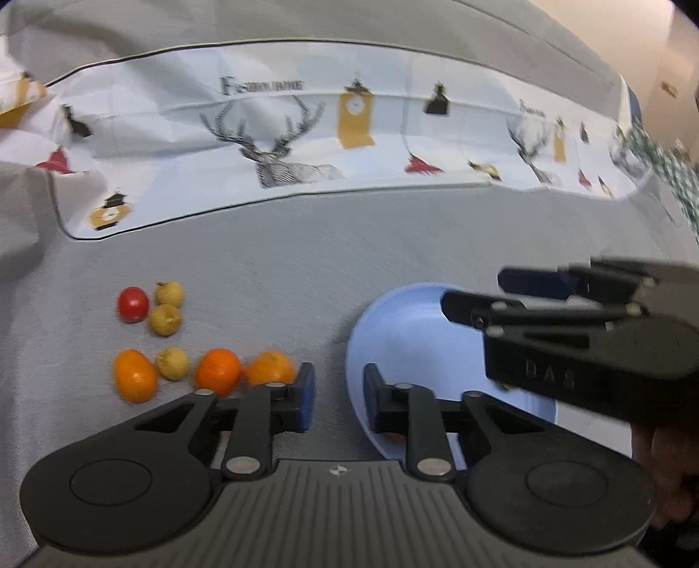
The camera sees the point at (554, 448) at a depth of fifty-seven millimetres.
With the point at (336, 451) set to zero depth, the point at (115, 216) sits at one hundred twenty-two millimetres.
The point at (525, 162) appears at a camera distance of six hundred fifty-three millimetres.
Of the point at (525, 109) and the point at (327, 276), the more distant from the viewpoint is the point at (525, 109).
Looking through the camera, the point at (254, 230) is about three hundred fifty-three millimetres away.
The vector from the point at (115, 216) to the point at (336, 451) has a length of three hundred seventy-nine millimetres.
